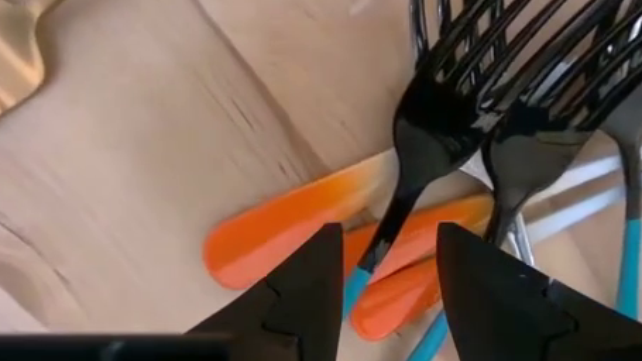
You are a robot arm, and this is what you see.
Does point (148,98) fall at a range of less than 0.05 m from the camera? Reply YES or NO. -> NO
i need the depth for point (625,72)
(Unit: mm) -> roughly 111 mm
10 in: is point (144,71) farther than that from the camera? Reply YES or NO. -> NO
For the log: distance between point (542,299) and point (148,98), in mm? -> roughly 102 mm
